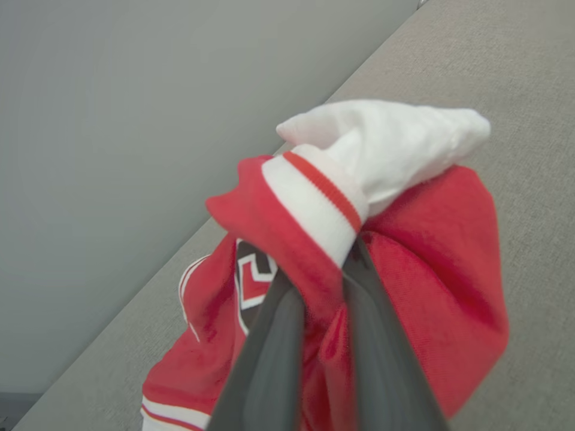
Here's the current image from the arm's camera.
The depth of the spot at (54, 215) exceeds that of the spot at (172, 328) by 11.6 cm.
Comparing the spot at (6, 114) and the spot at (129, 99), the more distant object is the spot at (129, 99).
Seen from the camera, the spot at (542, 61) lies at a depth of 31.4 cm.
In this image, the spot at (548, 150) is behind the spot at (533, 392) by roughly 8.4 cm.
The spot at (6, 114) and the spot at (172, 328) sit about 26.9 cm from each other.
